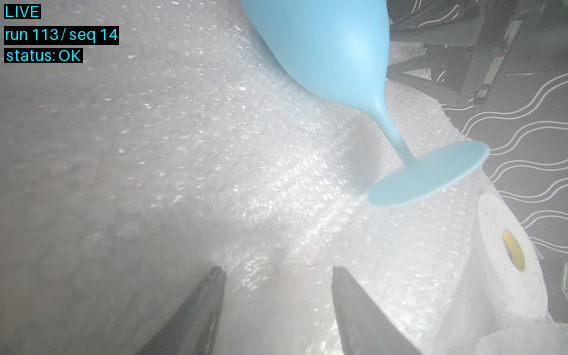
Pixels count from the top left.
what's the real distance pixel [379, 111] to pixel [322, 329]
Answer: It's about 13.1 cm.
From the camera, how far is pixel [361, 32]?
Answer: I'd estimate 11.7 cm.
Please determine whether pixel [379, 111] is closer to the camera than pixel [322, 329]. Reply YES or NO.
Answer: NO.
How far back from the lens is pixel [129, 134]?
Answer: Estimated at 9.9 cm.
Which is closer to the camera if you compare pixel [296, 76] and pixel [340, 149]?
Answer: Pixel [296, 76] is nearer the lens.
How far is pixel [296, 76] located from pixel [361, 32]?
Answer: The distance is about 4.6 cm.
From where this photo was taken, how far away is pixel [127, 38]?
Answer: 11.4 cm.
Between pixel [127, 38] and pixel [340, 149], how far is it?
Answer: About 15.6 cm apart.
